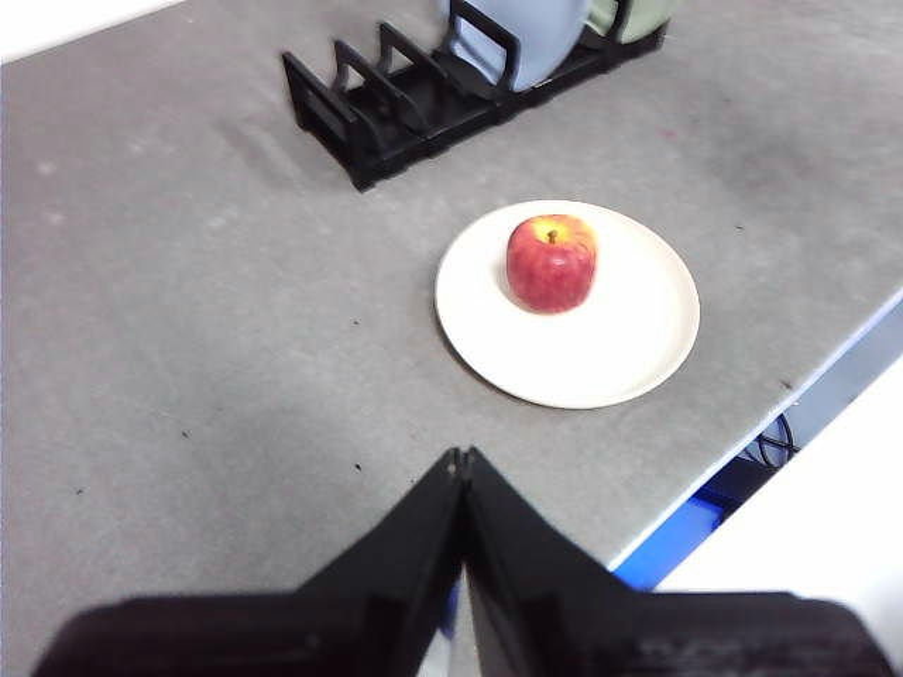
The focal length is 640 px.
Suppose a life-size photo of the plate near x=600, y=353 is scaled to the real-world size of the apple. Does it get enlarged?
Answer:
no
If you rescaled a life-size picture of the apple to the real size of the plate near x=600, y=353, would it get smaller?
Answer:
no
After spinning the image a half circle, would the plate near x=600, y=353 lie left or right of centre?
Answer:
left
